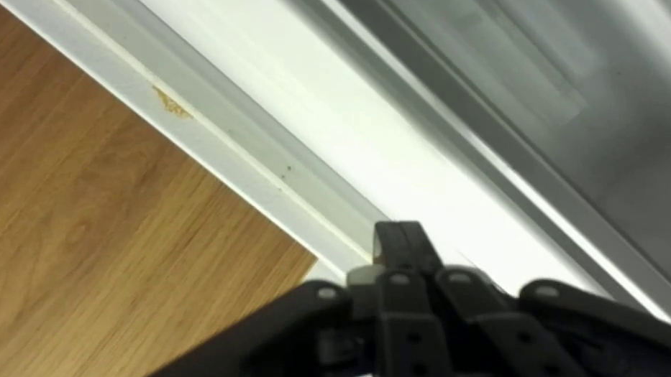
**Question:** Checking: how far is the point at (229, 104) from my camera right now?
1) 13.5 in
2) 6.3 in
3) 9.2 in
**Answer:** 3

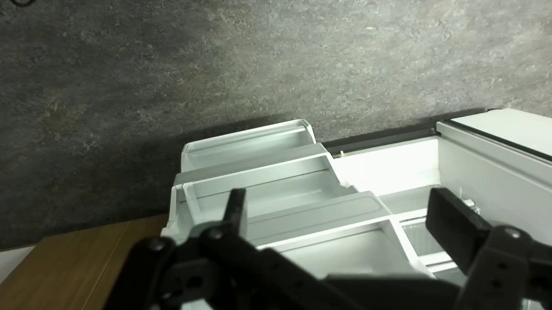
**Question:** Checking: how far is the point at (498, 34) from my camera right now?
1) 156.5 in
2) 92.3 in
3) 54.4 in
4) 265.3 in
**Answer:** 3

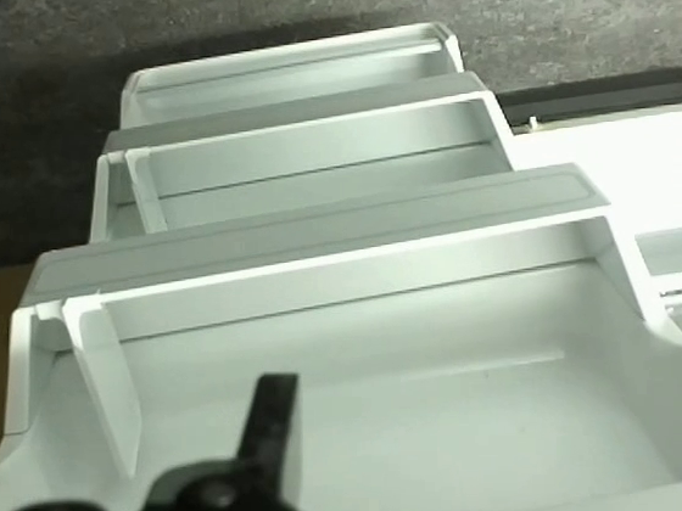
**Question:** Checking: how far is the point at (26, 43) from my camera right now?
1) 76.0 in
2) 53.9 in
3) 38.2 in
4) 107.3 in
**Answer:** 2

